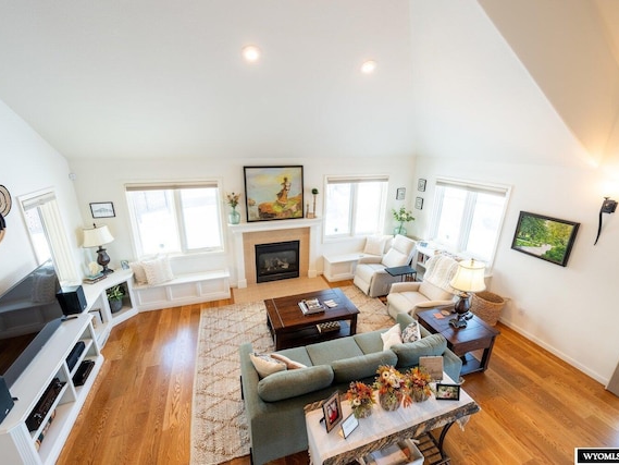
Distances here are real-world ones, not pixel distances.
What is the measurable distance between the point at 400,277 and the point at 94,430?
191 inches

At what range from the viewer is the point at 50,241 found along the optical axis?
3.92 metres

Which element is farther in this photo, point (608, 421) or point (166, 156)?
point (166, 156)

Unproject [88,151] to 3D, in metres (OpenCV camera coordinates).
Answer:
(-3.32, -1.21, 4.21)

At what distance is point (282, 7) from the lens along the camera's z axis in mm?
2658

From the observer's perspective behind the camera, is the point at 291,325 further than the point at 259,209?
No

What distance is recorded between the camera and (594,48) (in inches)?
107

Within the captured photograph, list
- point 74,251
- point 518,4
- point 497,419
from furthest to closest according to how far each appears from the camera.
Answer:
point 74,251, point 497,419, point 518,4

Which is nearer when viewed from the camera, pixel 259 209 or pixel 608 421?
pixel 608 421

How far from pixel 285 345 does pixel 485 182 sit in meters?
4.07

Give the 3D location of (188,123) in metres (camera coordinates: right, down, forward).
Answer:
(-1.70, -1.53, 3.97)

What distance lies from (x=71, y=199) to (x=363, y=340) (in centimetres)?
475

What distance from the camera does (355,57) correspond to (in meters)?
3.35

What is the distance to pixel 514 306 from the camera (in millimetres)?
4516

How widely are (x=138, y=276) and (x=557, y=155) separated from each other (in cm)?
631

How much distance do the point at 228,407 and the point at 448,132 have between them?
4.94 meters

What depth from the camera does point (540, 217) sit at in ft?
13.3

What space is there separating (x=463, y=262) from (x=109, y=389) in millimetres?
4532

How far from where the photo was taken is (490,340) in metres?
3.49

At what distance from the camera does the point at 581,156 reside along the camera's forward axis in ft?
11.2

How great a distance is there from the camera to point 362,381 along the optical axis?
2.68m

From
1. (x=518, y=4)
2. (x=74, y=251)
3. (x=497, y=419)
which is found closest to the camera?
(x=518, y=4)

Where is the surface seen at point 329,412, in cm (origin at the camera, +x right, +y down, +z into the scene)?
(14, 128, 204)
